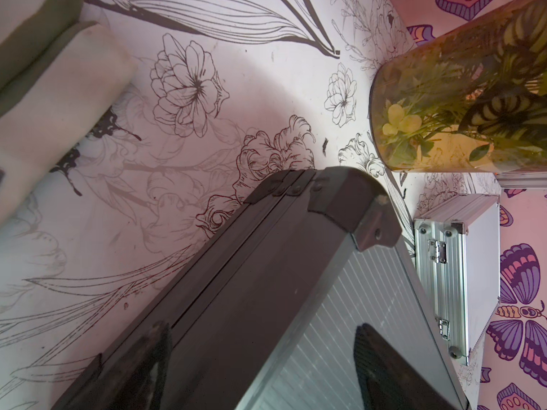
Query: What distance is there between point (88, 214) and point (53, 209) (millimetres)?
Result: 16mm
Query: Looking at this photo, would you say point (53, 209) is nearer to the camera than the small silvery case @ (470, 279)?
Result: yep
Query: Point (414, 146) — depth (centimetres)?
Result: 28.8cm
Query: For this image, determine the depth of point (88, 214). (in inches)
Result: 5.4in
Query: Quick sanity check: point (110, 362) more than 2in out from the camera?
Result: yep
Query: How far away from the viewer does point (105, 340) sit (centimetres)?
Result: 14.5cm
